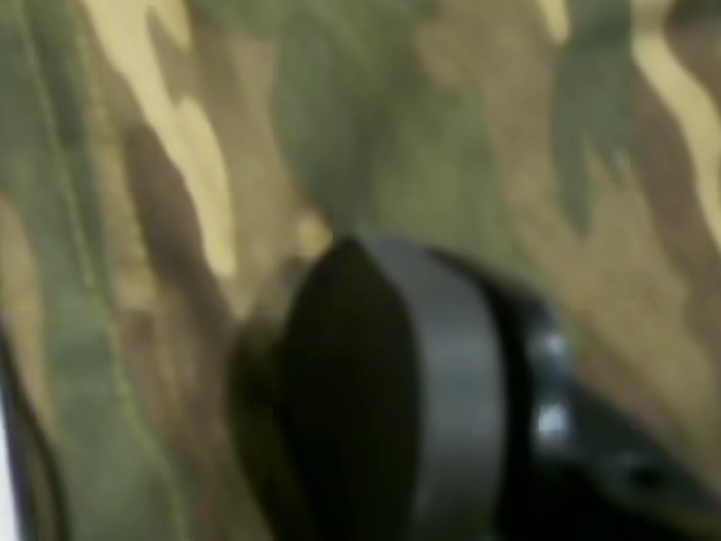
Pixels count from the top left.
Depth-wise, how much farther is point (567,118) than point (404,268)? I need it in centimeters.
About 6.4 cm.
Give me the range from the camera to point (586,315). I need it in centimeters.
About 14.4 cm.
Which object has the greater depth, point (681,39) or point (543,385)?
Point (681,39).
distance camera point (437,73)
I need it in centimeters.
About 15.4 cm.
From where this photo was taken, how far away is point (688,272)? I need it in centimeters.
About 15.0 cm.
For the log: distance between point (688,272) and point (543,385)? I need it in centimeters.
About 7.0 cm.
